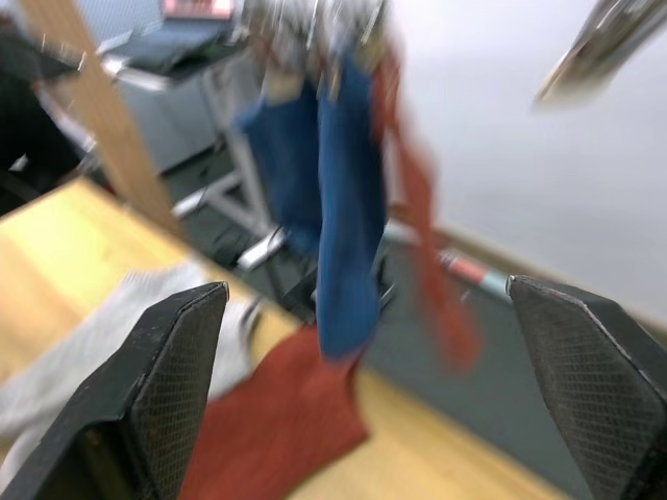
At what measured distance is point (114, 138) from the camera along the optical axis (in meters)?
0.448

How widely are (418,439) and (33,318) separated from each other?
14.52 inches

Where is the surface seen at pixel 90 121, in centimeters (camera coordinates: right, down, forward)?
(-26.0, -13.5, 42.9)

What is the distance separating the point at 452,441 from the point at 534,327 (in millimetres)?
211

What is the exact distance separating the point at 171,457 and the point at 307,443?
22.1 centimetres

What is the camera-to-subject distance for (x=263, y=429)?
274mm

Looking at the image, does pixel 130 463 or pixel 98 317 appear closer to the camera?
pixel 130 463

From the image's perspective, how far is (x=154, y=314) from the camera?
0.257ft

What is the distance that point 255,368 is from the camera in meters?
0.304

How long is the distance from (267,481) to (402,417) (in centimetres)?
9.9

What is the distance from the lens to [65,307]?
0.392 m

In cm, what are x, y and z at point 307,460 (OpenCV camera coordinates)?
(-1.7, 13.9, 26.3)

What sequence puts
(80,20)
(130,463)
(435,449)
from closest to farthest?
(130,463), (435,449), (80,20)

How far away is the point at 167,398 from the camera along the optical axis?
0.223 ft

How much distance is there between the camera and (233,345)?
1.023 feet

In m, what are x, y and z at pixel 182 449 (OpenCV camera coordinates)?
(-0.028, 0.037, 0.074)

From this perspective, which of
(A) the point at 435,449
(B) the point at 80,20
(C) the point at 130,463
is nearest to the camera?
(C) the point at 130,463

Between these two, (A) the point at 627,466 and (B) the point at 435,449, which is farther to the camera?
(B) the point at 435,449

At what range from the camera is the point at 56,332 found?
36.7 cm

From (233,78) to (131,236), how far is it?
2.412ft

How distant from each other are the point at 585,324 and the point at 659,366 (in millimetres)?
13

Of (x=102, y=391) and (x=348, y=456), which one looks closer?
(x=102, y=391)

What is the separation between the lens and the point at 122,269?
0.420 metres
